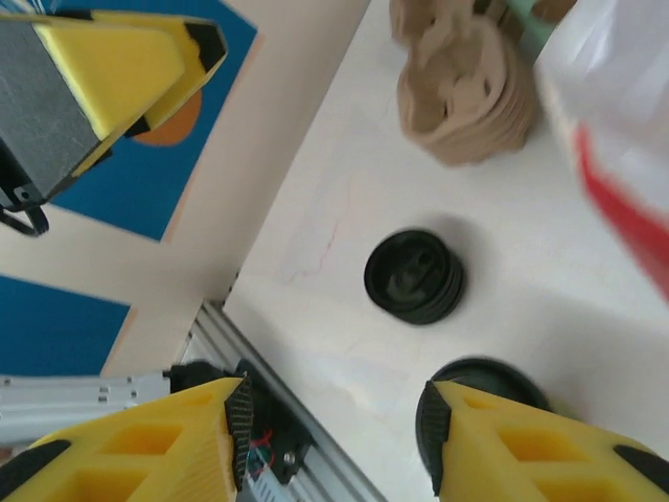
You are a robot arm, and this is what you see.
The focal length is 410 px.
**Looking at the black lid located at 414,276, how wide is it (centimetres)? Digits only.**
9.5

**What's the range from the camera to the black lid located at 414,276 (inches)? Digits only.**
16.0

